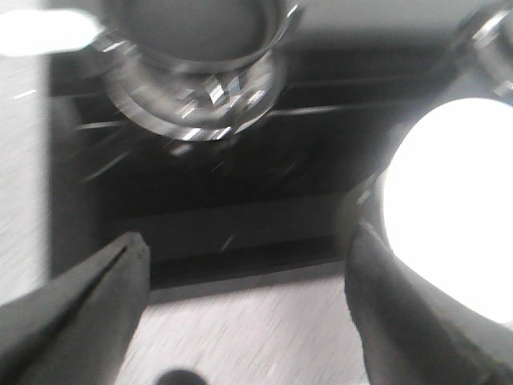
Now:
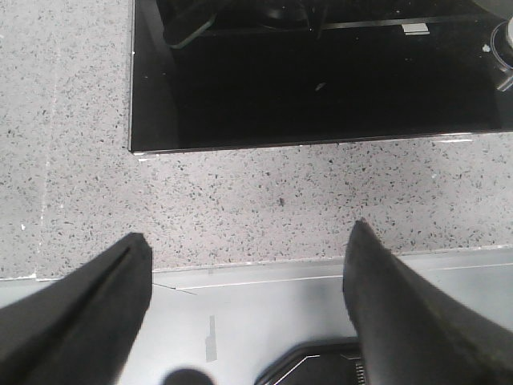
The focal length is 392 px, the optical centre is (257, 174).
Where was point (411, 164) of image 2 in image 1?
[312, 310]
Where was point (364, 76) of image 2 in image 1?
[268, 227]
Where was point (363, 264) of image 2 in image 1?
on the gripper
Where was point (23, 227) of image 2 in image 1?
out of view
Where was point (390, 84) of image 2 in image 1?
[291, 234]
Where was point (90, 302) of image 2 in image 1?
on the gripper
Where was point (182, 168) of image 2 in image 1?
hidden
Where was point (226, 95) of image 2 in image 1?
hidden
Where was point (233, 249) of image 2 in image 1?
out of view
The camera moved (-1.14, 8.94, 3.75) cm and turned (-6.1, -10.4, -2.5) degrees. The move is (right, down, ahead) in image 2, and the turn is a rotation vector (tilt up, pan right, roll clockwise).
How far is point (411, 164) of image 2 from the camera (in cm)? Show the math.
In image 1: (312, 310)
Lens distortion: small
With the camera's turn undone = (312, 310) rotated by (6.1, 10.4, 2.5) degrees = (379, 273)
Shift in y = 273 - 164 = 109 px
Pixels from centre = 273 - 174 = 99 px
Depth = (focal length * move down - pixels from centre * move ahead) / shift = (392 * 8.94 - 99 * 3.75) / 109 = (3504.48 - 371.25) / 109 = 3133.23 / 109 = 28.7 cm
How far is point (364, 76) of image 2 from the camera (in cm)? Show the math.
In image 1: (268, 227)
Lens distortion: small
With the camera's turn undone = (268, 227) rotated by (6.1, 10.4, 2.5) degrees = (339, 188)
Shift in y = 188 - 76 = 112 px
Pixels from centre = 188 - 174 = 14 px
Depth = (focal length * move down - pixels from centre * move ahead) / shift = (392 * 8.94 - 14 * 3.75) / 112 = (3504.48 - 52.5) / 112 = 3451.98 / 112 = 30.8 cm
